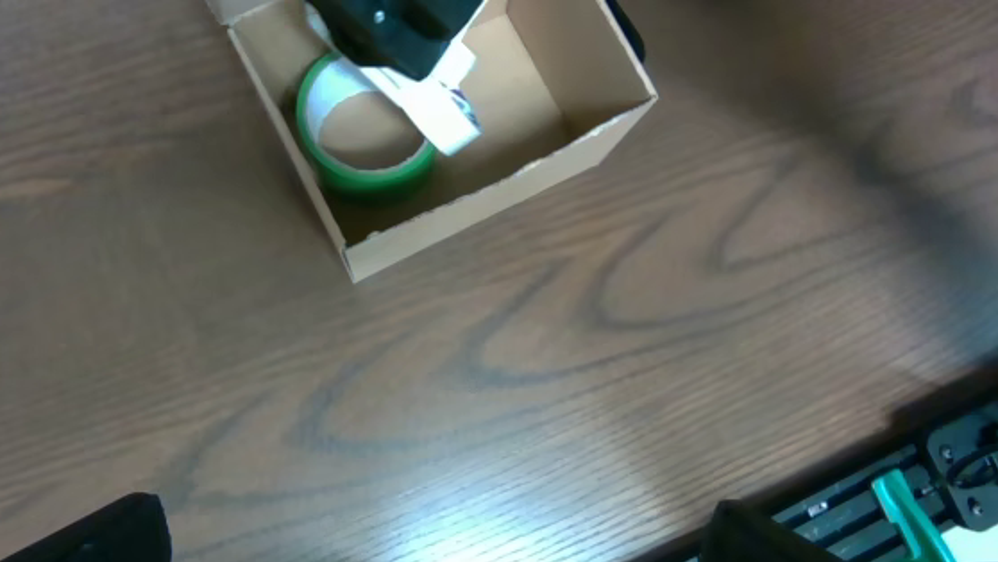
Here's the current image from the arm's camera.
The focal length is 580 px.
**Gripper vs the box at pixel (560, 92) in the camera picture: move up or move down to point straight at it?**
Up.

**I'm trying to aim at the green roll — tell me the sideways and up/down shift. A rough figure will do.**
6 cm left, 5 cm up.

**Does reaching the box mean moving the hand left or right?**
Right.

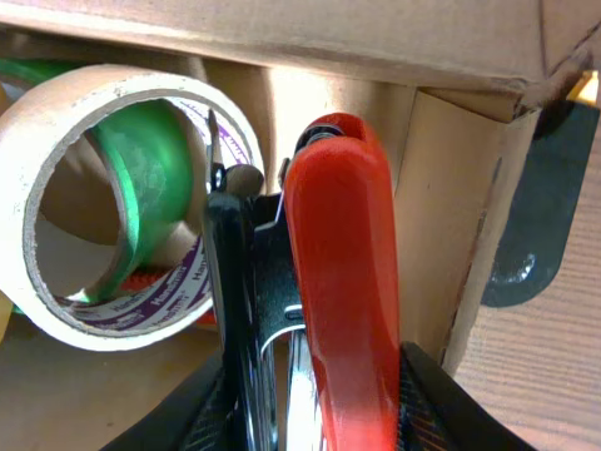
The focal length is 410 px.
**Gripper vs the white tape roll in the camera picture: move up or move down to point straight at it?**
Up.

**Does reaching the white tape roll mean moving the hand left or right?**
Left.

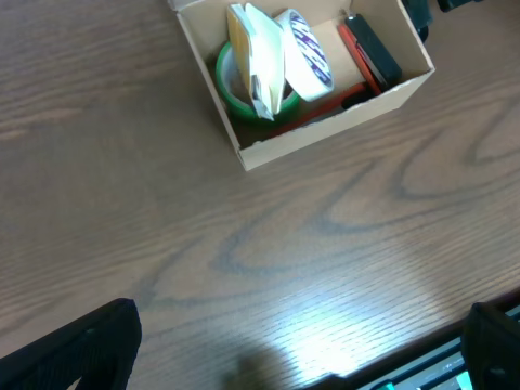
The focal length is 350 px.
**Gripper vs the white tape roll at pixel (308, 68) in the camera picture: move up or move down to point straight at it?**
Up.

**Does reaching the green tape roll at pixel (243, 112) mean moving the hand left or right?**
Left.

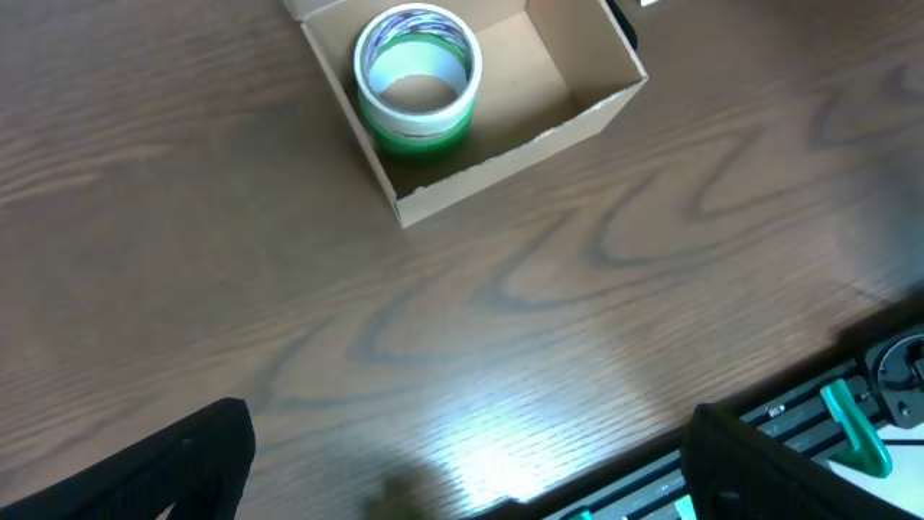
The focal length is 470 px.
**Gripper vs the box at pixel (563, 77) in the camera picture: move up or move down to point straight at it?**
Up.

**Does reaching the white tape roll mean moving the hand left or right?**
Left.

